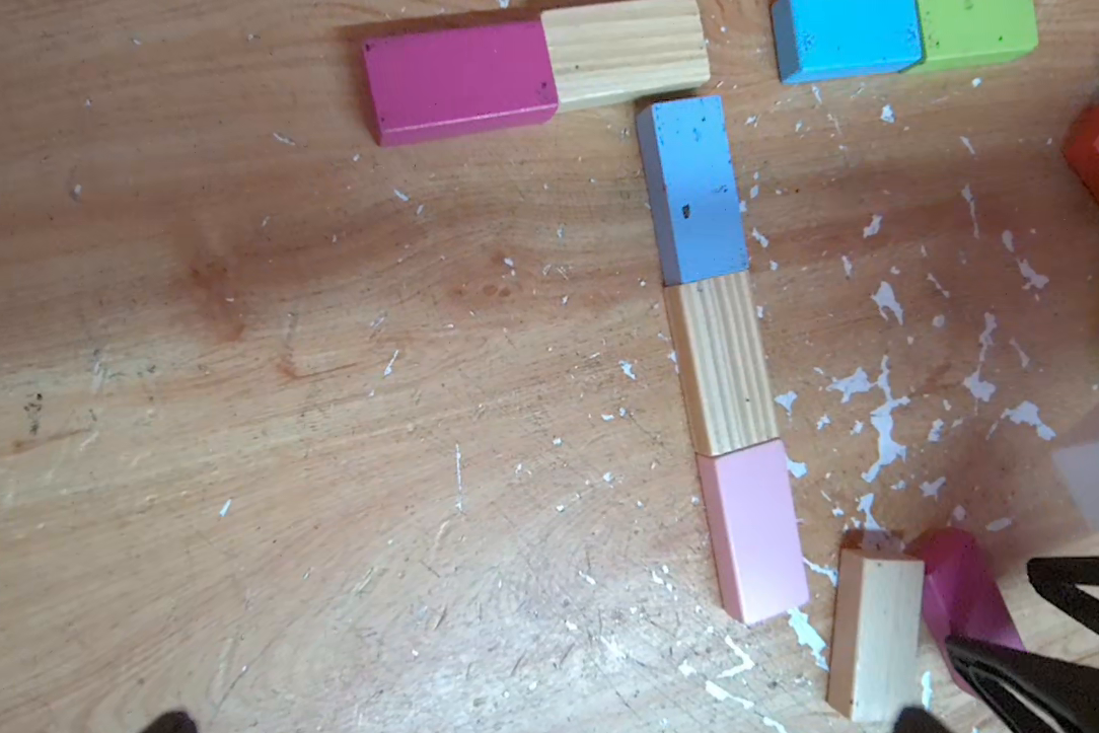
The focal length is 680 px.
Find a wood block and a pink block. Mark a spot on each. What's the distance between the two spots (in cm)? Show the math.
Wood block: at (711, 309), depth ≈ 24.7 cm
Pink block: at (745, 478), depth ≈ 25.0 cm
Difference across the image ≈ 5.9 cm
Depth difference = 25.0 − 24.7 = 0.3 cm
Total distance = √(difference across the image² + depth difference²) = √(5.9² + 0.3²) = 5.9 cm
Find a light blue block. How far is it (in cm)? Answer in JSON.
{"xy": [847, 30], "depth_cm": 26.2}
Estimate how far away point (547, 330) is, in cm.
24.4
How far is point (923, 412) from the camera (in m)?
0.289
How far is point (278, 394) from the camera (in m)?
0.218
